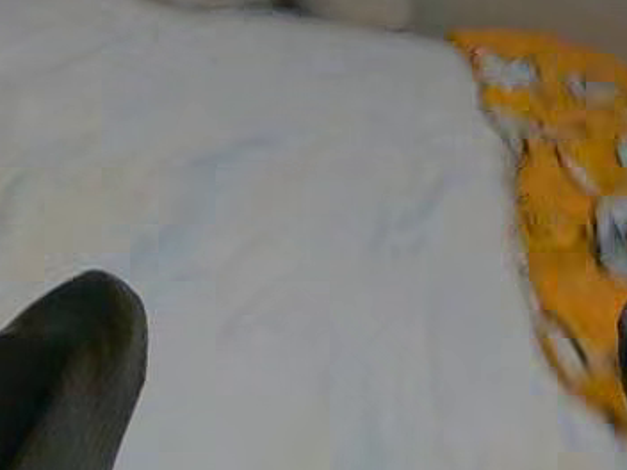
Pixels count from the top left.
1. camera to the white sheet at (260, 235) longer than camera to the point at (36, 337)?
Yes
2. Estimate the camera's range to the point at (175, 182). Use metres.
0.563 metres
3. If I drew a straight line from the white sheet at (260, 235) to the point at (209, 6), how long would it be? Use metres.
0.640 metres
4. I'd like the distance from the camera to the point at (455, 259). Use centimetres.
53.2 centimetres
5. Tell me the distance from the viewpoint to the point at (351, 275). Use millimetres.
490 millimetres
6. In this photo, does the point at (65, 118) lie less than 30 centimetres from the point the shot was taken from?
No
